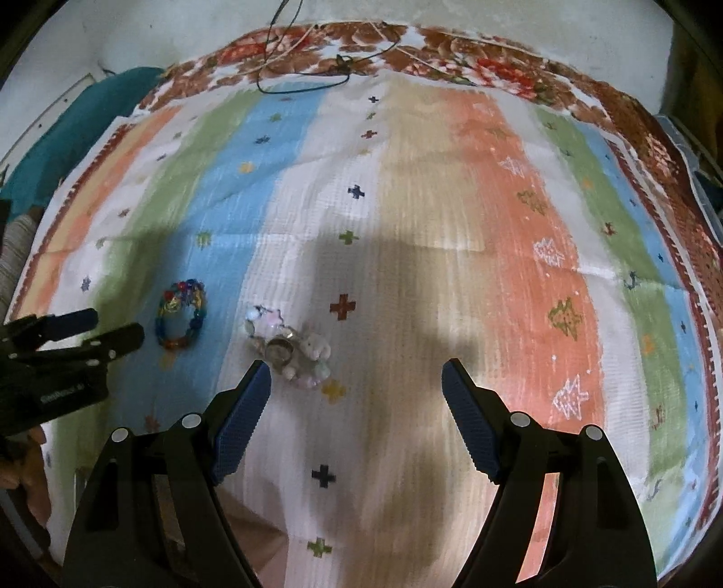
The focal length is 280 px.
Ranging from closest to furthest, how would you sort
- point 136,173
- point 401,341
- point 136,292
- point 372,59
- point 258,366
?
point 258,366
point 401,341
point 136,292
point 136,173
point 372,59

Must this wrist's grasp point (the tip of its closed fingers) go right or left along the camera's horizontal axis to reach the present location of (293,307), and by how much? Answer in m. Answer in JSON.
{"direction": "left", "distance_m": 0.051}

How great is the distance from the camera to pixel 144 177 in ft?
0.986

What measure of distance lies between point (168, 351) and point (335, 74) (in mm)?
555

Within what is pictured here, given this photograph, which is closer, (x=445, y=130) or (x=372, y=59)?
(x=445, y=130)

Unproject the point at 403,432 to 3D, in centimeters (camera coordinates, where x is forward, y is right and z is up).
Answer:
(15.9, 2.7, -8.6)

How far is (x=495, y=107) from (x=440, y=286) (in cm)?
40.3

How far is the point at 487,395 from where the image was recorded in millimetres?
87

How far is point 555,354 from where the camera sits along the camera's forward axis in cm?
18.0

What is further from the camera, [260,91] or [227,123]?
[260,91]

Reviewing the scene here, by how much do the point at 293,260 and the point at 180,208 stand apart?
0.575 ft

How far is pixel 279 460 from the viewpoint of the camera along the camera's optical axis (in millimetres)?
151

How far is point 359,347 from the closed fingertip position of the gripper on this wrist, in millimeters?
56

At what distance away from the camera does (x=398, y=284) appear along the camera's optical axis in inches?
8.10

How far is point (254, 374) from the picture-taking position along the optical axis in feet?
0.333

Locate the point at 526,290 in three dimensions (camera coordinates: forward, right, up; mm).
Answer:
(203, 138, 4)

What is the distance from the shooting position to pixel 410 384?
17.3 cm

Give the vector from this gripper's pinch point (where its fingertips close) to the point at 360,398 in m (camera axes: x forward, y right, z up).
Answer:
(0.040, -0.001, -0.029)

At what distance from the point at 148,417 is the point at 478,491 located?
9.87 inches

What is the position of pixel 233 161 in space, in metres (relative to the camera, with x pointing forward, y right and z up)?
(0.293, -0.159, 0.168)

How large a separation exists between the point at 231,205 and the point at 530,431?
0.295 meters

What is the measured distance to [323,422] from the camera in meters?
0.163

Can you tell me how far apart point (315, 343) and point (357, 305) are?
0.132 ft

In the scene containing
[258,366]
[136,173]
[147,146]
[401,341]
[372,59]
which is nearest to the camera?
[258,366]

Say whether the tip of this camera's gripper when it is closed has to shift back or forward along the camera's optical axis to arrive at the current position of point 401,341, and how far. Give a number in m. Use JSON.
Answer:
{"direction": "forward", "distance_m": 0.057}

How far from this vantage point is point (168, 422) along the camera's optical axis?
0.159 m

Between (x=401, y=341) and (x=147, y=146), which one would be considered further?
(x=147, y=146)
